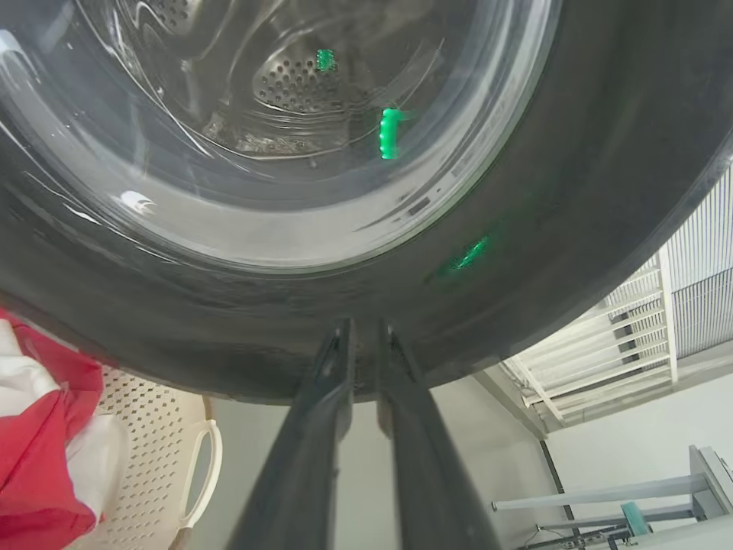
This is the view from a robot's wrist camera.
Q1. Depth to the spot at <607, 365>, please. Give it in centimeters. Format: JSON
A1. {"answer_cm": 192.2}

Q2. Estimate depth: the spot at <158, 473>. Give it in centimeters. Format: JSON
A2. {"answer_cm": 44.9}

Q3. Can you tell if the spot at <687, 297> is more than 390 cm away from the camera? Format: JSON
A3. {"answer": false}

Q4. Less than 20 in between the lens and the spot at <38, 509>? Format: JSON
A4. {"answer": true}

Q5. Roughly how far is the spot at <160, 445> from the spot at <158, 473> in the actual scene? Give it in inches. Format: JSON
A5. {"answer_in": 1.4}

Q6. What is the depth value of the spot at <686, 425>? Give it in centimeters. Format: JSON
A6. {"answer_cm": 180.0}

